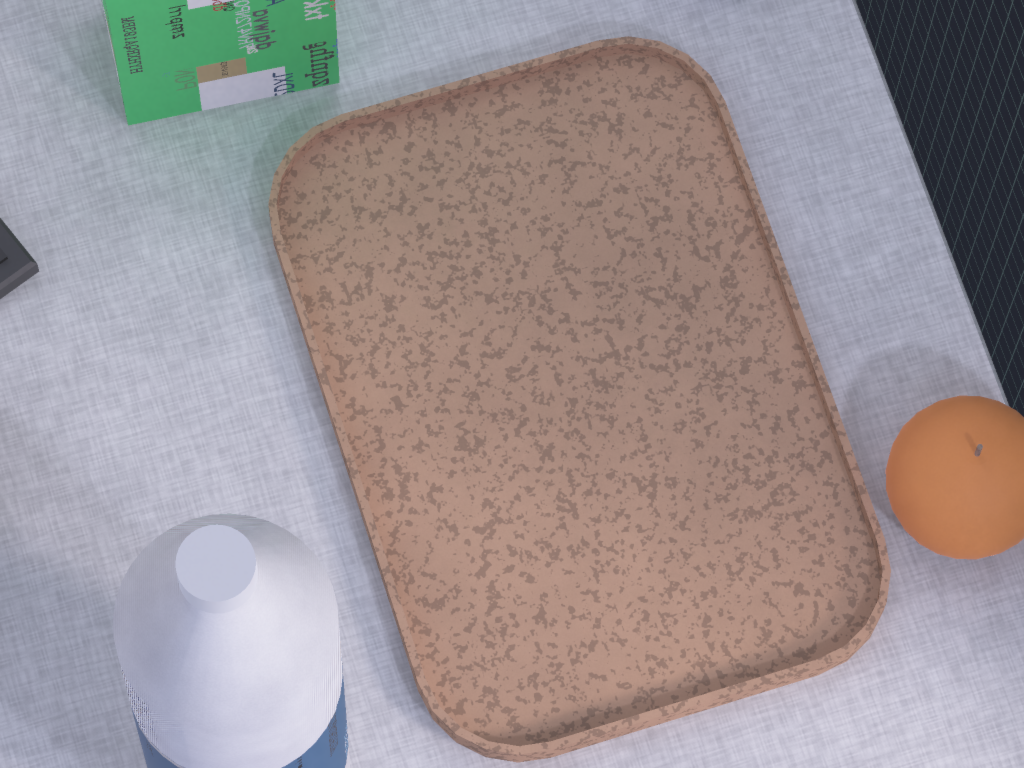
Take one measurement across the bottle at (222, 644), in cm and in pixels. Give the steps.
Real size ~ 8.6 cm
Edges: (117, 653), (339, 636)
Apparent size = sqrt((339 - 117)**2 + (653 - 636)**2) = 223 px
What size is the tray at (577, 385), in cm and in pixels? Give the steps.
Real size ~ 31.9 cm
Edges: (477, 75), (684, 716)
Apparent size = sqrt((684 - 477)**2 + (716 - 75)**2) = 674 px
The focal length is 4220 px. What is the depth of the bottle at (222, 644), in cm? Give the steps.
Distance = focal length * real size / apparent size = 4220 * 8.6 / 223 = 162.7 cm
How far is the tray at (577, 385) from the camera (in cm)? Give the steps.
Distance = focal length * real size / apparent size = 4220 * 31.9 / 674 = 199.7 cm
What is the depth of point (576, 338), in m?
1.931
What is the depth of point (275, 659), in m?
1.615
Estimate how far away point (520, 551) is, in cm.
189.7
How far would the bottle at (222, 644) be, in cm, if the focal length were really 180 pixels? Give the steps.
Distance = focal length * real size / apparent size = 180 * 8.6 / 223 = 6.9 cm
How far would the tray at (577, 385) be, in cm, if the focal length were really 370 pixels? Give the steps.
Distance = focal length * real size / apparent size = 370 * 31.9 / 674 = 17.5 cm
